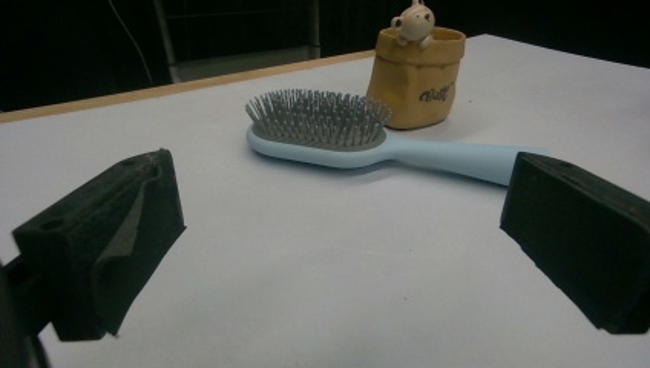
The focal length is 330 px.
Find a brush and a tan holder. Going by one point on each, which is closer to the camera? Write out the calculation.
Brush: at (316, 126), depth ≈ 24.7 cm
Tan holder: at (414, 75), depth ≈ 27.9 cm
Depths: 24.7 < 27.9
Closer to the camera: brush
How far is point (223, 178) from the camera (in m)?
0.247
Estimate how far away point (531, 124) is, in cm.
32.3
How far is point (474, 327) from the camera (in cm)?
14.9
